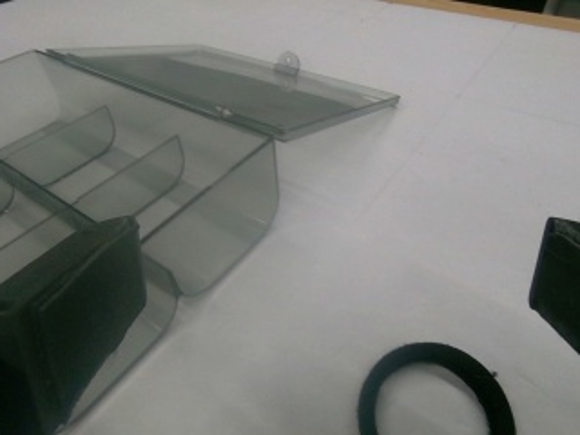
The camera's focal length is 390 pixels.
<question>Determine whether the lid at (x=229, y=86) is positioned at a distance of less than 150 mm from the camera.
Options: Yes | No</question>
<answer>No</answer>
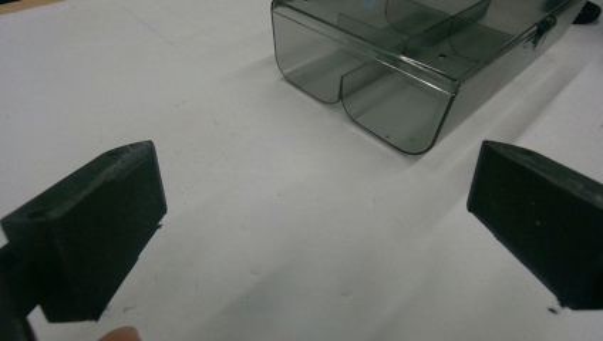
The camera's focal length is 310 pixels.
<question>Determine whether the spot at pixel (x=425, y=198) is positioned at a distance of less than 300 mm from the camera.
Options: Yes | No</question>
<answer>Yes</answer>
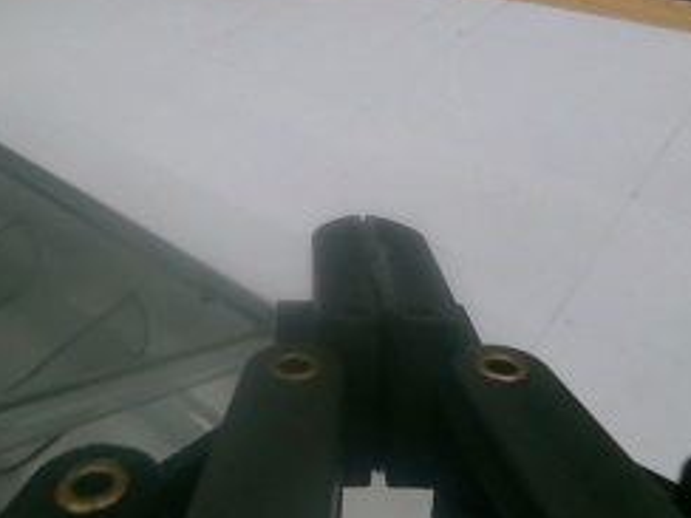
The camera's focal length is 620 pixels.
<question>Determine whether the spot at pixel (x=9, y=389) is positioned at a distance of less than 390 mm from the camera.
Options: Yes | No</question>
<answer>Yes</answer>
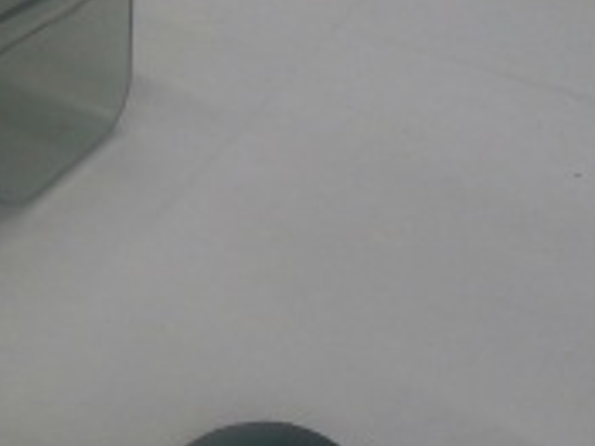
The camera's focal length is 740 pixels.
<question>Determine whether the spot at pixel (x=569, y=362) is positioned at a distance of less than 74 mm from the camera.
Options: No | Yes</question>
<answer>No</answer>
